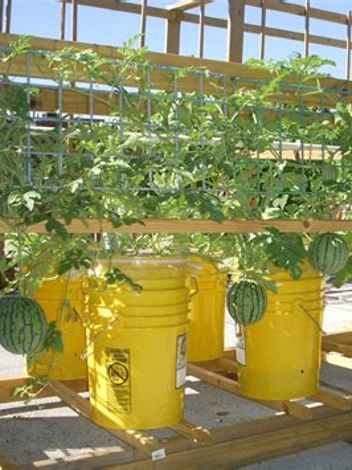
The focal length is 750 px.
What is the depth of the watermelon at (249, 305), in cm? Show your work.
Edge pixels: (246, 279), (246, 325)
Real size ≈ 18.7 cm
Size in the image = 325 - 279 = 46 px
Distance from the camera = focal length × real size / size in the image = 750 × 18.7 / 46 = 304.9 cm
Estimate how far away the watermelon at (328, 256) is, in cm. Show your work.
Edge pixels: (328, 233), (328, 275)
Real size ≈ 18.0 cm
Size in the image = 275 - 233 = 42 px
Distance from the camera = focal length × real size / size in the image = 750 × 18.0 / 42 = 321.4 cm
